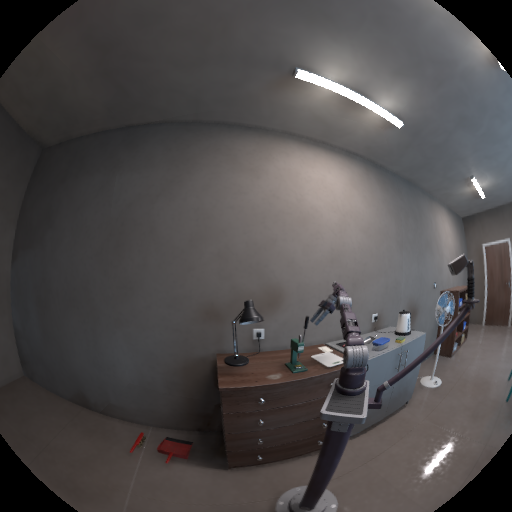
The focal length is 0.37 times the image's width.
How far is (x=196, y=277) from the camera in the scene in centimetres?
130.1

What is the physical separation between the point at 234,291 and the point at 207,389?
2.769 ft

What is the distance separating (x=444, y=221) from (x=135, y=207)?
16.014 feet

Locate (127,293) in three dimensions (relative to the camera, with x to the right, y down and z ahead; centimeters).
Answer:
(-96.6, 28.2, 116.4)

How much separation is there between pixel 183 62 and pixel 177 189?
1.06 meters

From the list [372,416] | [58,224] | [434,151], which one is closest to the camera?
[372,416]

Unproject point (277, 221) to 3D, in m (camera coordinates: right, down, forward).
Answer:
(0.174, -0.279, 1.493)

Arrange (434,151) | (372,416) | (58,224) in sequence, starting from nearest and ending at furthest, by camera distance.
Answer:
(372,416), (58,224), (434,151)

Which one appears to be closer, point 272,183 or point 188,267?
point 188,267

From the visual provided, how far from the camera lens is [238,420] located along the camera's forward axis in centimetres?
76.6

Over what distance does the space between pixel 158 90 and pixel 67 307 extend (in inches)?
78.96

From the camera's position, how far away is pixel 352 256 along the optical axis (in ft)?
5.32

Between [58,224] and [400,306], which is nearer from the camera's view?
[58,224]

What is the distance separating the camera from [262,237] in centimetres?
144.8

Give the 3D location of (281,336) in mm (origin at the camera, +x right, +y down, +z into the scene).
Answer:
(201, 634, 1378)

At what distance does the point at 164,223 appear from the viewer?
1.29 meters

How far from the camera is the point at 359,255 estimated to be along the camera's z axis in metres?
1.64

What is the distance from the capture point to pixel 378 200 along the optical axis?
1.83m

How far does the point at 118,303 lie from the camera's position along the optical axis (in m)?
1.13

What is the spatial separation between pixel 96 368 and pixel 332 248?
2371mm

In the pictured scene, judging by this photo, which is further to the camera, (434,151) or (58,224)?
(434,151)

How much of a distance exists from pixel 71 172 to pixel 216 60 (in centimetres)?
172.2

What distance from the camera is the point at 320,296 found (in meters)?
1.49
